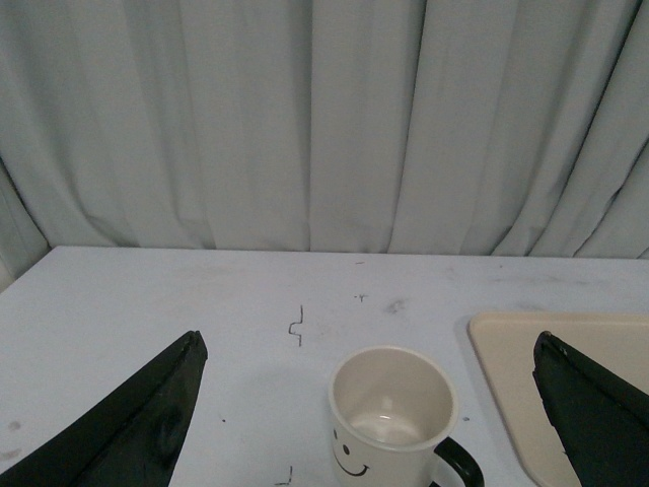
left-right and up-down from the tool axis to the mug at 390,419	Right 5 cm and down 26 cm.
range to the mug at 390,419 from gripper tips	31 cm.
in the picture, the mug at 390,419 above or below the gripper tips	Below.
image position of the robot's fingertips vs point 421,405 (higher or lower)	Higher.
